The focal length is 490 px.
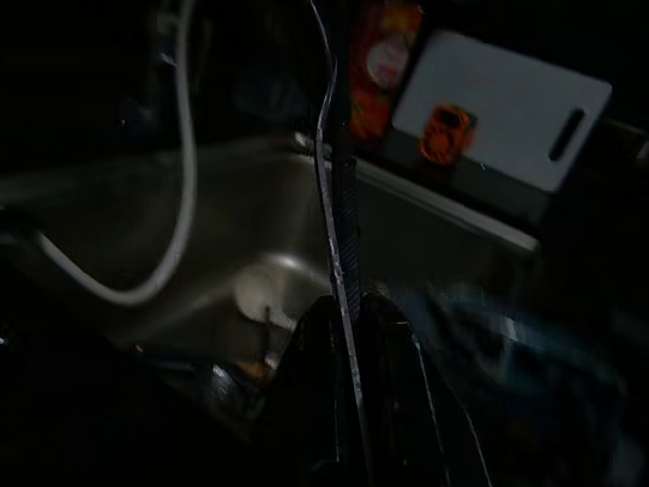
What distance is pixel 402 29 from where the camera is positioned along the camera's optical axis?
72.8 centimetres

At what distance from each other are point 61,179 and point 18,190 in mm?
40

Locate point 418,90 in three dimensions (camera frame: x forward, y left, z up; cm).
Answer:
(79.2, -15.0, 24.6)

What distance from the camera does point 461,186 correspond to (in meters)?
0.717

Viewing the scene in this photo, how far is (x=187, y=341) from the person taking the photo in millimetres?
571

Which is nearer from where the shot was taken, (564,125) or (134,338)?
(134,338)

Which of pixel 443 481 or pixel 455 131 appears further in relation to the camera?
pixel 455 131

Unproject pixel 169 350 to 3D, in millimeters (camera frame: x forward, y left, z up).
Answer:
(541, 173, -120)

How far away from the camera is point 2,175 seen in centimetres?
35.7

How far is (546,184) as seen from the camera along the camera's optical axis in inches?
28.94

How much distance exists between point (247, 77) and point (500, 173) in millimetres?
418

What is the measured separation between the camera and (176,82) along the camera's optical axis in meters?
0.483

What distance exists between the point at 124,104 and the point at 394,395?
0.510 metres

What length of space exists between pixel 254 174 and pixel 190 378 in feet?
0.880

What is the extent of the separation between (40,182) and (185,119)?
0.544ft

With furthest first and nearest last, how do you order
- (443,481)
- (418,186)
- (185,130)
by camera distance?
(418,186), (185,130), (443,481)

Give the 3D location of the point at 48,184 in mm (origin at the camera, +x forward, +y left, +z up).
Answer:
(384, 219, 47)

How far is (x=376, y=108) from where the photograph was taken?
0.760 meters

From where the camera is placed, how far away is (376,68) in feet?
2.441

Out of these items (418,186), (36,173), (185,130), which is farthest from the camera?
(418,186)

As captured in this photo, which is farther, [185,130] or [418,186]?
[418,186]

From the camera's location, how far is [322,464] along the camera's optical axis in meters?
0.064

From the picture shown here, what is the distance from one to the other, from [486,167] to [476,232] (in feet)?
0.582
